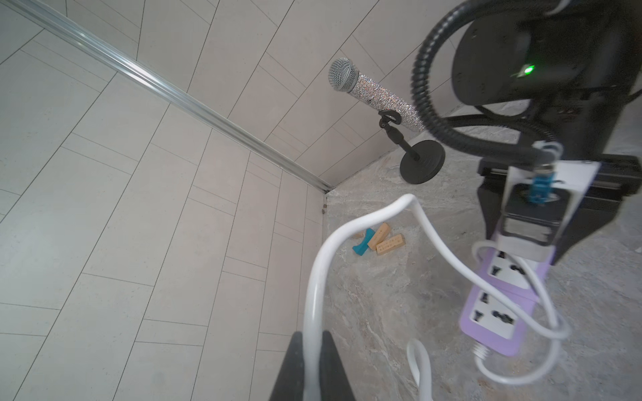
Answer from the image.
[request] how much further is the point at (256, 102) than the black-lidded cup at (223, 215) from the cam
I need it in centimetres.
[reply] I can't tell, because I don't see any black-lidded cup.
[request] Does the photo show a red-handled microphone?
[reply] No
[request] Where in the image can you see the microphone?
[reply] (382, 96)
